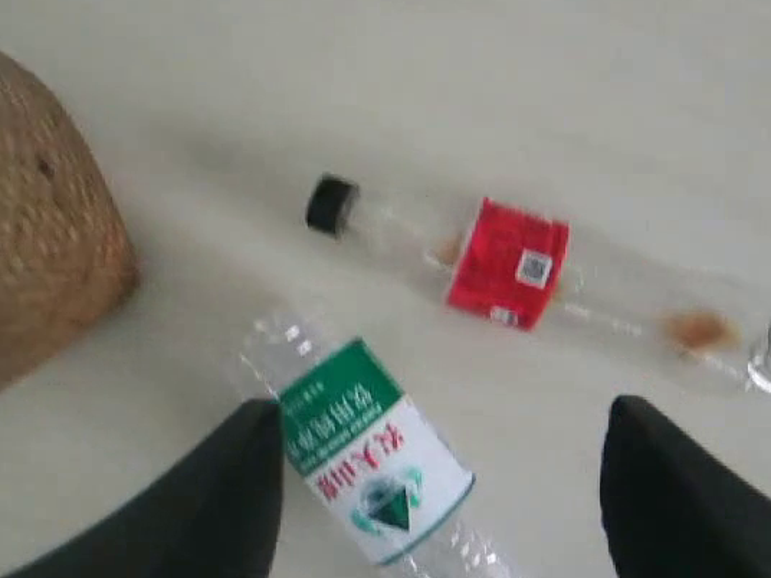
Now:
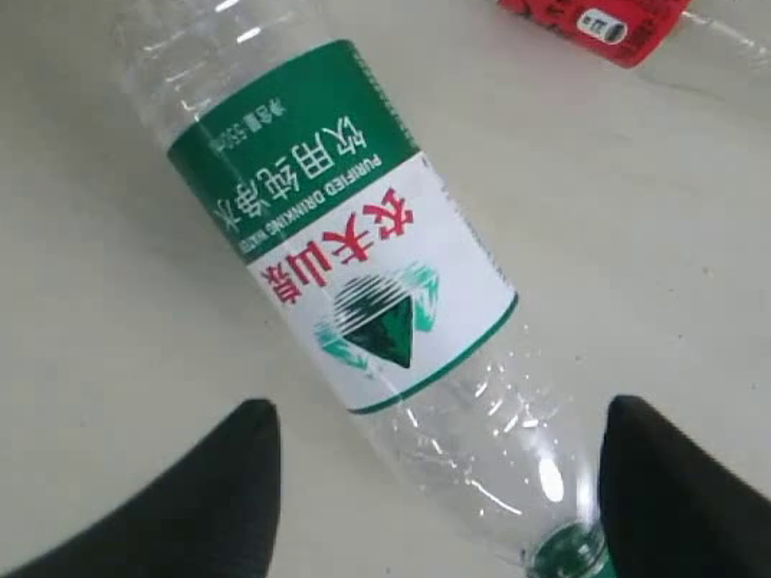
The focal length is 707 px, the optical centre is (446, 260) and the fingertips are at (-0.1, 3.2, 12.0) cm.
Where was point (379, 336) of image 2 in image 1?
[389, 514]
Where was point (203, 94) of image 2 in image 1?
[279, 383]
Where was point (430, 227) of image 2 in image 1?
[414, 442]
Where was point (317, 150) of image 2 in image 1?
[343, 406]
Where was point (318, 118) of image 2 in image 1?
[343, 387]
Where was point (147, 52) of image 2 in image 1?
[244, 361]
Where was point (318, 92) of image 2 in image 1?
[343, 373]
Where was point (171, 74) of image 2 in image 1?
[260, 373]
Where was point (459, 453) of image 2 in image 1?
out of view
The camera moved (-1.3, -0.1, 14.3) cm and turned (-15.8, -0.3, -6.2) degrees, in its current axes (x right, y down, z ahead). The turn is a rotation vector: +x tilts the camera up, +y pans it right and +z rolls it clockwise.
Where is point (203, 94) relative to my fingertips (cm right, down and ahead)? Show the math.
In image 1: (279, 383)
Lens distortion: small
Without the rotation = (279, 383) rotated by (15.8, 0.3, 6.2) degrees = (282, 168)
Parallax in x = 282 − 203 = 79 px
Pixels from centre = 282 − 446 = -164 px
Depth = (focal length × move right − pixels from centre × move ahead) ÷ parallax = (707 × (-1.3) − (-164) × 14.3) ÷ 79 = (-919.1 − (-2345.2)) ÷ 79 = 1426.1 ÷ 79 = 18.1 cm
Right of the camera = (x − centre x) × depth ÷ focal length = (203 − 446) × 18.1 ÷ 707 = -6.2 cm
Down from the camera = (y − centre y) × depth ÷ focal length = (94 − 260) × 18.1 ÷ 707 = -4.2 cm
Offset = (right, down, depth) − fingertips = (-6.2, -4.2, 18.1) − (-0.1, 3.2, 12.0) = (-6.1, -7.4, 6.1) cm
Between the fingers? no
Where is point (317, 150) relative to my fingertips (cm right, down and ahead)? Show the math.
In image 1: (343, 406)
Lens distortion: small
Without the rotation = (343, 406) rotated by (15.8, 0.3, 6.2) degrees = (344, 198)
Parallax in y = 198 − 150 = 48 px
Pixels from centre = 198 − 260 = -62 px
Depth = (focal length × move down − pixels from centre × move ahead) ÷ parallax = (707 × (-0.1) − (-62) × 14.3) ÷ 48 = (-70.7 − (-886.6)) ÷ 48 = 815.9 ÷ 48 = 17.0 cm
Right of the camera = (x − centre x) × depth ÷ focal length = (317 − 446) × 17.0 ÷ 707 = -3.1 cm
Down from the camera = (y − centre y) × depth ÷ focal length = (150 − 260) × 17.0 ÷ 707 = -2.6 cm
Offset = (right, down, depth) − fingertips = (-3.1, -2.6, 17.0) − (-0.1, 3.2, 12.0) = (-3.0, -5.8, 5.0) cm
Between the fingers? no
